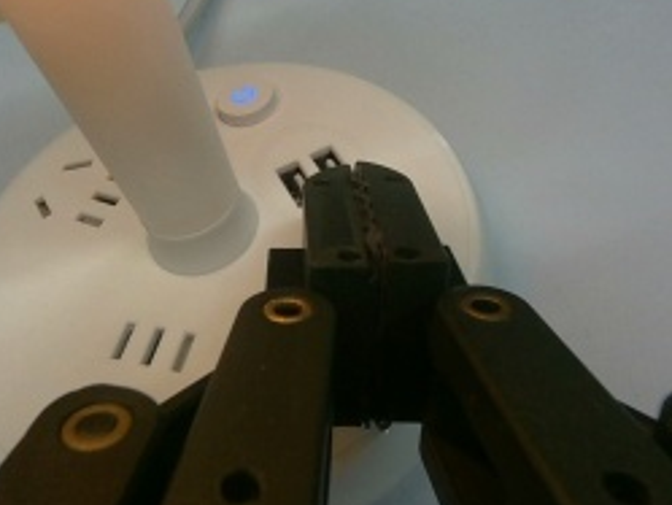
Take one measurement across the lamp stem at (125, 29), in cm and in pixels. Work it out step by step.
Physical span ~ 2.0 cm
Edges: (49, 80), (169, 2)
Apparent span = sqrt((169 - 49)**2 + (80 - 2)**2) = 143 px
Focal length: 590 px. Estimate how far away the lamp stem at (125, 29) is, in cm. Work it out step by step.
Depth = focal length * physical span / apparent span = 590 * 2.0 / 143 = 8.3 cm
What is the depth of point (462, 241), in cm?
11.1
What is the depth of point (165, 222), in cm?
11.1
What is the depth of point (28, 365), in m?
0.113
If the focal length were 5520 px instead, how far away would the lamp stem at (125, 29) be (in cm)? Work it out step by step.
Depth = focal length * physical span / apparent span = 5520 * 2.0 / 143 = 77.2 cm
